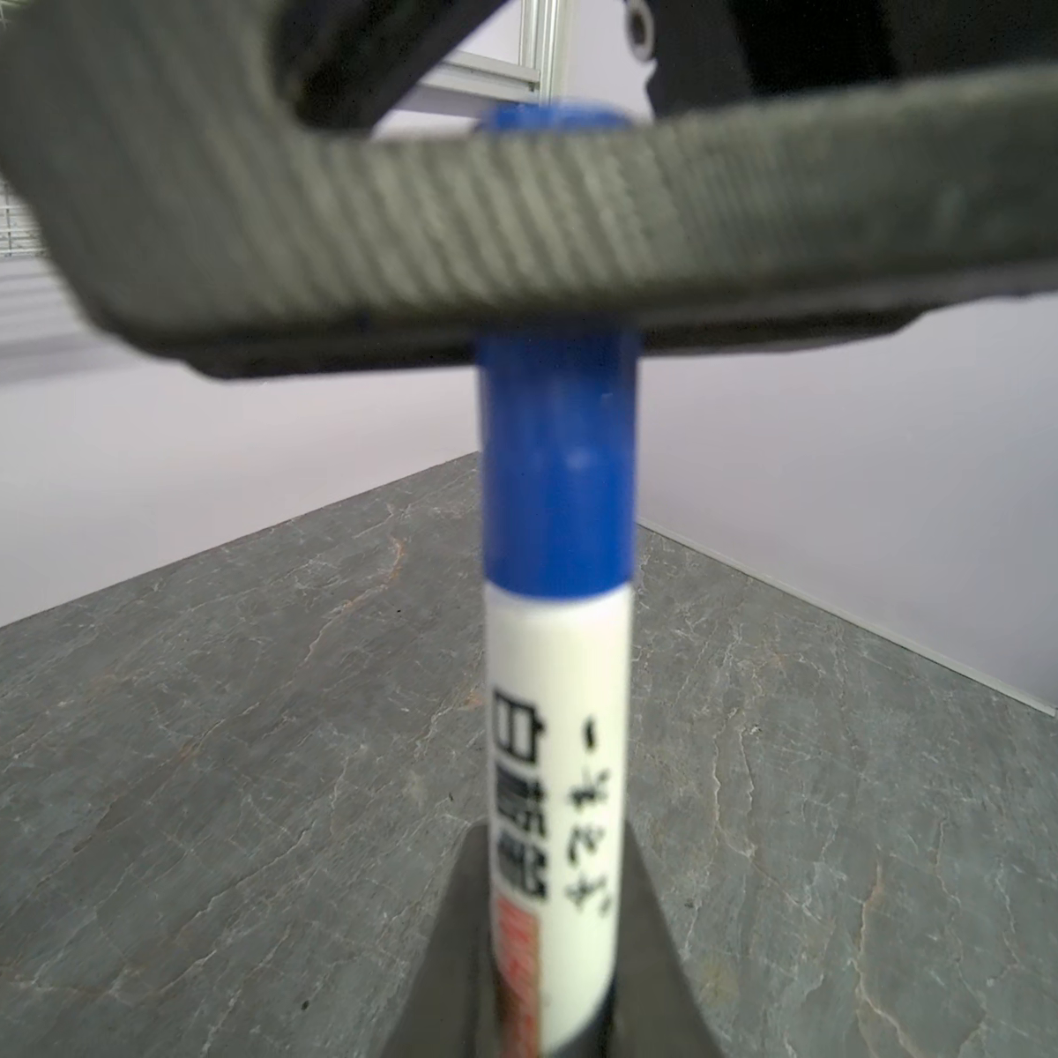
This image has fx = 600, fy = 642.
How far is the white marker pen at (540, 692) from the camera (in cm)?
5.1
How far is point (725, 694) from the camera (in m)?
0.46
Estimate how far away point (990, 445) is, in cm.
50.2
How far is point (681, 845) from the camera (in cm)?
34.8
